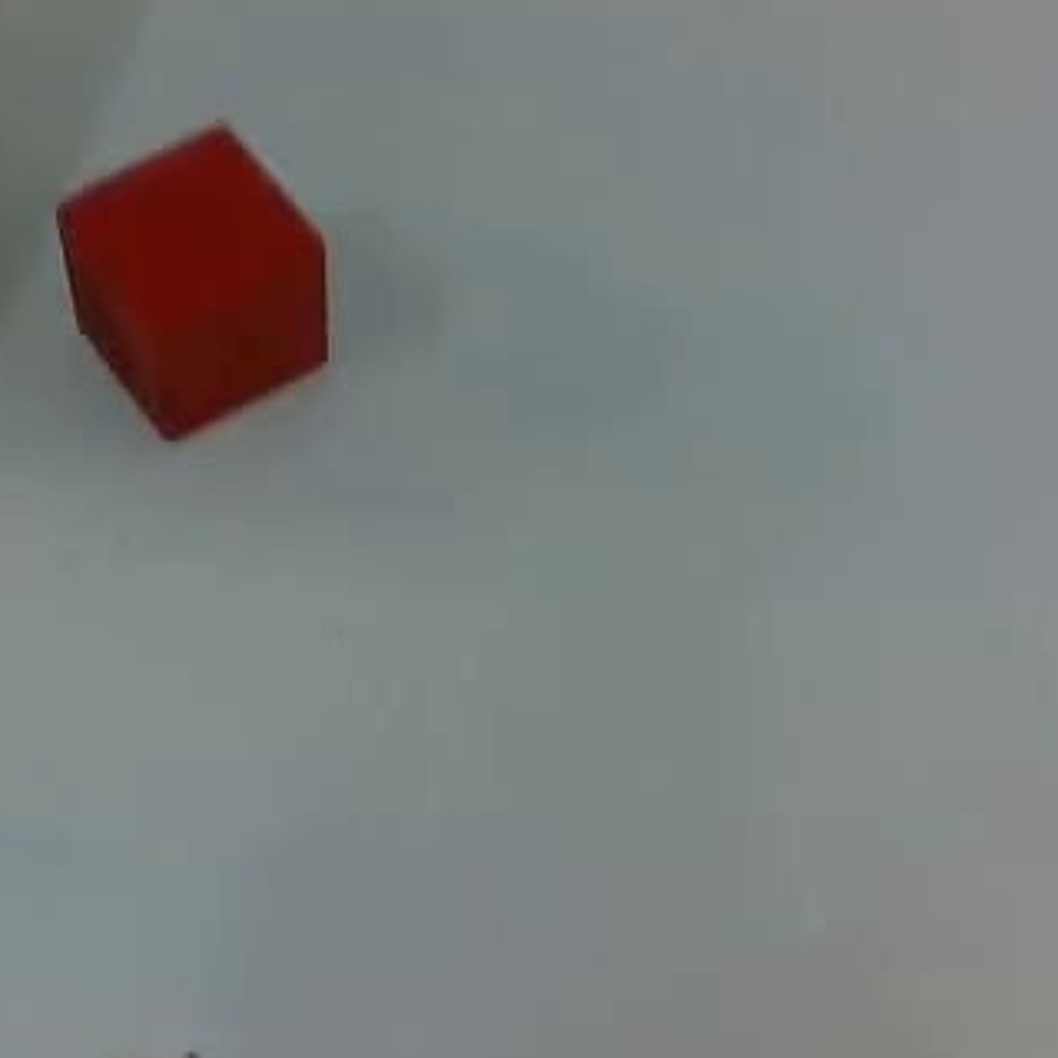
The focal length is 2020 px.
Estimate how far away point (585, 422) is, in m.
0.51
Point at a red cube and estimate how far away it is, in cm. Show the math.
Position in the image: (197, 266)
Opposite edges: (140, 162), (258, 396)
Apparent size = √((258 - 140)² + (396 - 162)²) = 262 px
True size ≈ 6.4 cm
Depth = focal length × true size / apparent size = 2020 × 6.4 / 262 = 49.3 cm
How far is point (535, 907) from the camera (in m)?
0.45
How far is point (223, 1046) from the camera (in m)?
0.43
